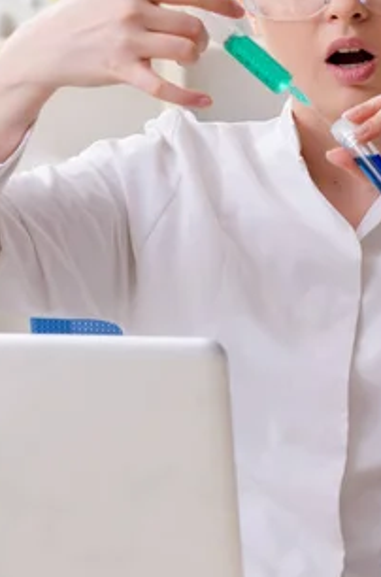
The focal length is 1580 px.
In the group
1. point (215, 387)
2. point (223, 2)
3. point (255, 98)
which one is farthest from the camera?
point (255, 98)

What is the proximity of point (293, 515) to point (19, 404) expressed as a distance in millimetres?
615

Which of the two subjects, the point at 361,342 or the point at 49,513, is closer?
the point at 49,513

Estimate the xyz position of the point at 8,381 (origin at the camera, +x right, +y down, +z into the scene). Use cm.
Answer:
(-11, 6, 101)

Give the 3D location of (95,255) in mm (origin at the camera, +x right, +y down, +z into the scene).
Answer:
(-102, -35, 1697)

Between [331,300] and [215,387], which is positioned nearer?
[215,387]

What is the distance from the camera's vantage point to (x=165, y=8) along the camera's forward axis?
47.4 inches

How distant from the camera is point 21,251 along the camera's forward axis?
63.9 inches

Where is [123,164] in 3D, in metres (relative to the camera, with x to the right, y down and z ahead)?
(-0.07, -0.14, 1.74)

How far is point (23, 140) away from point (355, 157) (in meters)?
0.33

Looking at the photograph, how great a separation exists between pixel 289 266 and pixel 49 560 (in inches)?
27.6

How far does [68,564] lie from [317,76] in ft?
2.40

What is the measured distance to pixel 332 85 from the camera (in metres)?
1.58

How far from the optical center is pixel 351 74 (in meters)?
1.58

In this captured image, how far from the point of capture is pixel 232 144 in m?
1.74

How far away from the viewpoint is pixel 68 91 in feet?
14.6

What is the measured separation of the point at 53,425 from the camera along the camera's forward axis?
1.00 m

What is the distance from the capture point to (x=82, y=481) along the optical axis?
1.00 metres

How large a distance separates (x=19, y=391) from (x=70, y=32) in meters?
0.35

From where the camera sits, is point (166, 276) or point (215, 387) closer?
point (215, 387)

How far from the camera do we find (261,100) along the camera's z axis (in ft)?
14.3

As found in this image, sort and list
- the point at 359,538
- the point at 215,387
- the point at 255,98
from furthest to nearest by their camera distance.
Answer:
the point at 255,98 → the point at 359,538 → the point at 215,387

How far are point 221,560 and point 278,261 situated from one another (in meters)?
0.71
